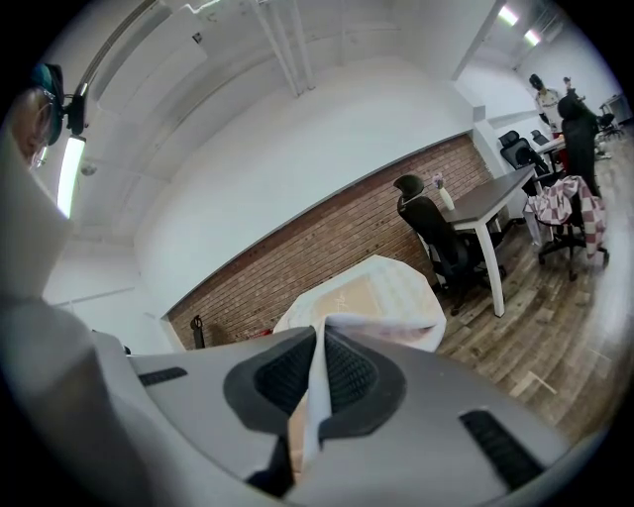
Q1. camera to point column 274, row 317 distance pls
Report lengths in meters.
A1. 1.617 m

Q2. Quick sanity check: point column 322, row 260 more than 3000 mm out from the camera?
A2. nope

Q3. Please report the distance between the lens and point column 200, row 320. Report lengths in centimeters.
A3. 157.9 cm

